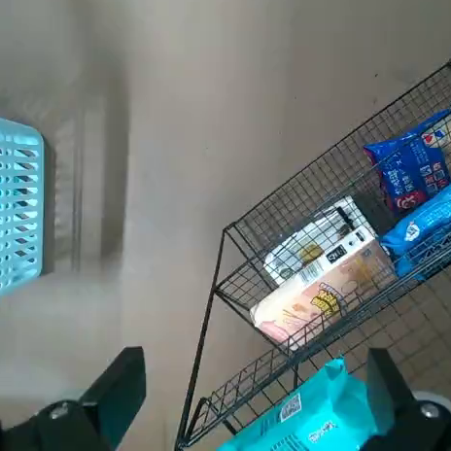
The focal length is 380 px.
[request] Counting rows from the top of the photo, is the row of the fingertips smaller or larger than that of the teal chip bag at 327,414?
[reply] smaller
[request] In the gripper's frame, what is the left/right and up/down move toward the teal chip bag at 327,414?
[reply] 1.4 inches right and 2.4 inches down
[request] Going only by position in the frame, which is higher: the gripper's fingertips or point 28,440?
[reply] the gripper's fingertips
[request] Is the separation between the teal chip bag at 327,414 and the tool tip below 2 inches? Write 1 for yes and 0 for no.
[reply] 0
